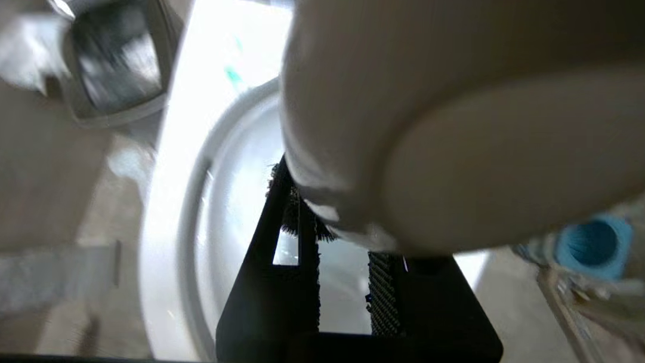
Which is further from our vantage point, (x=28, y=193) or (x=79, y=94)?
(x=28, y=193)

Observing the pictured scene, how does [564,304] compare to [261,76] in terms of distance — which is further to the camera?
[564,304]

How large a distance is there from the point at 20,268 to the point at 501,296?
0.86 metres

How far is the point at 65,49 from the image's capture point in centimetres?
50.7

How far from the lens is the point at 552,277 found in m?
0.77

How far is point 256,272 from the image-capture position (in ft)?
0.27

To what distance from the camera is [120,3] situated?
0.57 metres

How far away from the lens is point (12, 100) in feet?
1.80

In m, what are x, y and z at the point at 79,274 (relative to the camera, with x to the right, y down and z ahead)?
(-0.451, 0.172, 0.689)

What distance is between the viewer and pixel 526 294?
80.7cm

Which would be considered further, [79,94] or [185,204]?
[79,94]

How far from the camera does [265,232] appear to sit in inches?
3.68

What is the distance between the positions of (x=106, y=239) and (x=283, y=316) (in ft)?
2.91

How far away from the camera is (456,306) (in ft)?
0.27

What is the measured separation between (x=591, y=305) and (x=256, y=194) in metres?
0.61

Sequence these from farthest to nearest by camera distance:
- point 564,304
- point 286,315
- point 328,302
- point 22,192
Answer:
point 564,304, point 22,192, point 328,302, point 286,315

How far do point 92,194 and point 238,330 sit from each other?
2.943 feet

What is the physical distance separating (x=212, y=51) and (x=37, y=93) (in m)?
0.38

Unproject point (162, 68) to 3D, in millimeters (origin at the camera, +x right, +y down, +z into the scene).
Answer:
(-231, -162, 540)

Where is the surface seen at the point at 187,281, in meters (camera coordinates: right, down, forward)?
(-0.149, 0.110, 0.417)

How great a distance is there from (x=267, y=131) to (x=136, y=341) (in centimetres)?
60.6

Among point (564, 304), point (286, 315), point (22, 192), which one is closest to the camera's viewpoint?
point (286, 315)

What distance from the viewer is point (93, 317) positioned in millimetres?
819
